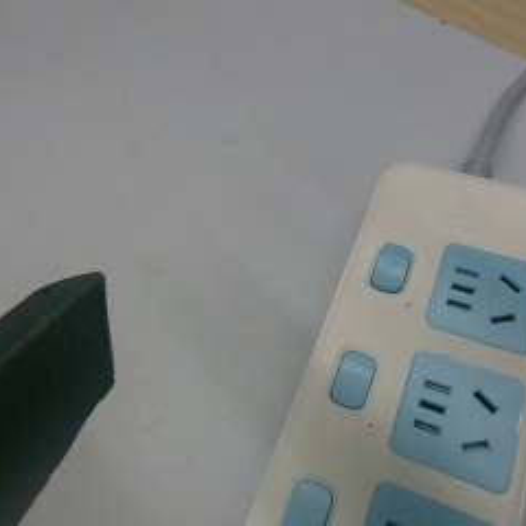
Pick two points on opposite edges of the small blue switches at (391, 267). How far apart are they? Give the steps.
Actual span ≈ 1.8 cm
Endpoints: (384, 293), (397, 246)
Span in the image = sqrt((397 - 384)^2 + (293 - 246)^2) = 49 px
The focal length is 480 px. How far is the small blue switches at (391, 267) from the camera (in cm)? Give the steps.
Depth = focal length * actual span / span in the image = 480 * 1.8 / 49 = 17.6 cm
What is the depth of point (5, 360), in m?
0.065
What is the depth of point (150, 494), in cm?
16.8
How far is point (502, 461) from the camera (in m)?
0.133
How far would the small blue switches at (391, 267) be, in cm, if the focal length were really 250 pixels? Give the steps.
Depth = focal length * actual span / span in the image = 250 * 1.8 / 49 = 9.2 cm
